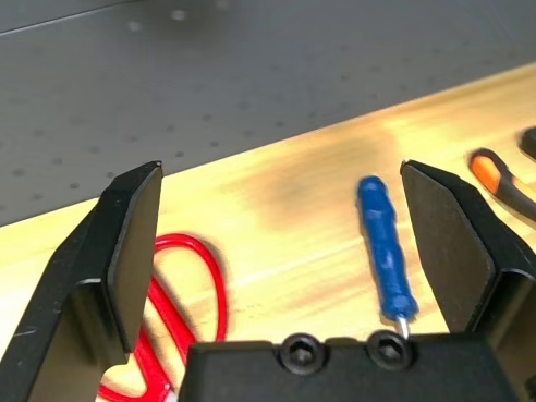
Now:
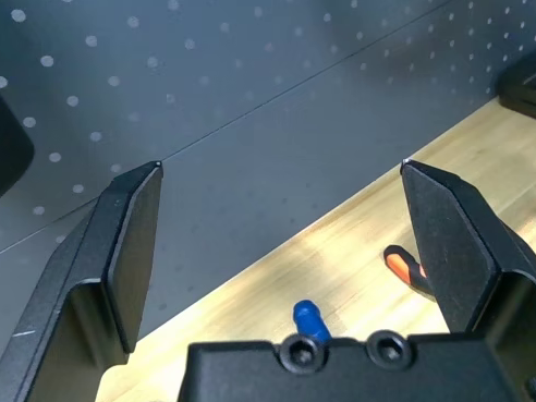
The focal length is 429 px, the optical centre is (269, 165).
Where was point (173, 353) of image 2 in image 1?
[218, 193]
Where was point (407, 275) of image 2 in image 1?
[497, 183]
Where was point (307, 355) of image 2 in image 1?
on the gripper
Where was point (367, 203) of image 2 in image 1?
[460, 101]
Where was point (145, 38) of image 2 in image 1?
out of view
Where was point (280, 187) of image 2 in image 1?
[379, 49]
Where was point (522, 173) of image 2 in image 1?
out of view
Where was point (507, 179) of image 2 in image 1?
out of view
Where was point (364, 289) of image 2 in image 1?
hidden
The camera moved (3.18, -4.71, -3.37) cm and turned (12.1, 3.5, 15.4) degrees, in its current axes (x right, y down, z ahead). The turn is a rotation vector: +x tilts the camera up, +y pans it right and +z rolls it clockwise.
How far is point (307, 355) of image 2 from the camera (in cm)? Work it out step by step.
Same point in image 1: it moves with the camera, so can't triangulate
Depth ~ 6.1 cm
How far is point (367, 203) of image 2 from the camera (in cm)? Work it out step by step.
Same point in image 1: (460, 101)
Lens distortion: small
With the camera's turn undone = (460, 101) rotated by (-12.1, -3.5, -15.4) degrees = (415, 149)
Parallax in y = 149 - 203 = -54 px
Pixels from centre = 149 - 165 = -16 px
Depth = (focal length * move down - pixels from centre * move ahead) / parallax = (429 * (-4.71) - (-16) * (-3.37)) / (-54) = (-2020.59 - 53.92) / (-54) = -2074.51 / (-54) = 38.4 cm
